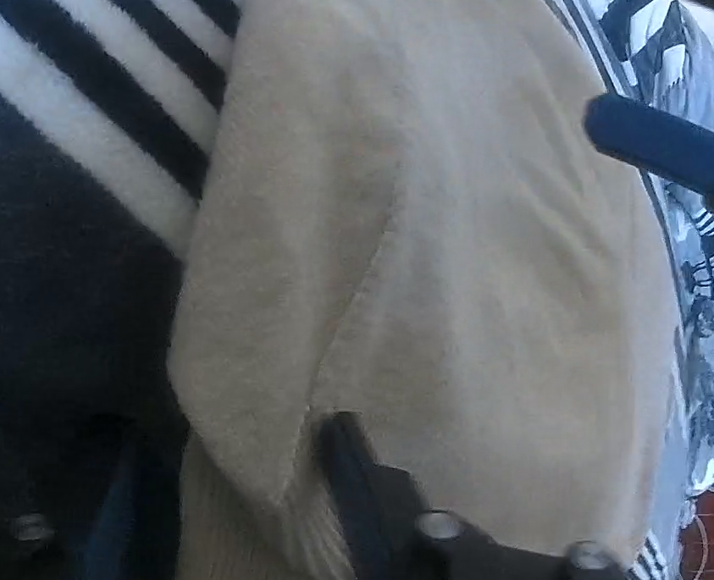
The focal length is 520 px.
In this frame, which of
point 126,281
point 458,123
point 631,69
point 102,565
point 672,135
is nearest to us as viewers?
point 102,565

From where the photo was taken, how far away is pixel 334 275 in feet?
0.408

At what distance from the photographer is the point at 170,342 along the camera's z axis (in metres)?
0.094

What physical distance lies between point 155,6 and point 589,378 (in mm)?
239

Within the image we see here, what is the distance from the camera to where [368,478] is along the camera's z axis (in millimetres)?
94

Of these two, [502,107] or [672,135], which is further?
[502,107]

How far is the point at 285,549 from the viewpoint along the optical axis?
105 millimetres

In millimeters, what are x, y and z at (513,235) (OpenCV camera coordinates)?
(62, -21, 198)

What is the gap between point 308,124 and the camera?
120mm

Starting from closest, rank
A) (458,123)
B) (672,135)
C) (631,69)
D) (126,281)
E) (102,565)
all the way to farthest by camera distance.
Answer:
(102,565)
(126,281)
(672,135)
(458,123)
(631,69)

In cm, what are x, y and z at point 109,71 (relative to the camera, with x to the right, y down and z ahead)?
(-4.9, -4.6, 9.2)

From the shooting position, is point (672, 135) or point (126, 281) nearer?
point (126, 281)

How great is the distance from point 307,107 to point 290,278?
4.3 cm

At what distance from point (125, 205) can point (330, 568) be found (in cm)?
9.1

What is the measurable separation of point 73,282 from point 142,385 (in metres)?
0.024

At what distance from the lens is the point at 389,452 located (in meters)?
0.134

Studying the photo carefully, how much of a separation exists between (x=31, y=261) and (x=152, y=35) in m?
0.060

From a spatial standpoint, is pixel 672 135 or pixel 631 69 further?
pixel 631 69

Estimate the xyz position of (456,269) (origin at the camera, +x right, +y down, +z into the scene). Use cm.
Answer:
(3.1, -0.6, 16.1)

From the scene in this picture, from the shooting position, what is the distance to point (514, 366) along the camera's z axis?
0.612 feet

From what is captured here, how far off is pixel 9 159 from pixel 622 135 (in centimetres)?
14.5

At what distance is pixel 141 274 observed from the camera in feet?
0.303

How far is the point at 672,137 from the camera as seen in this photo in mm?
117
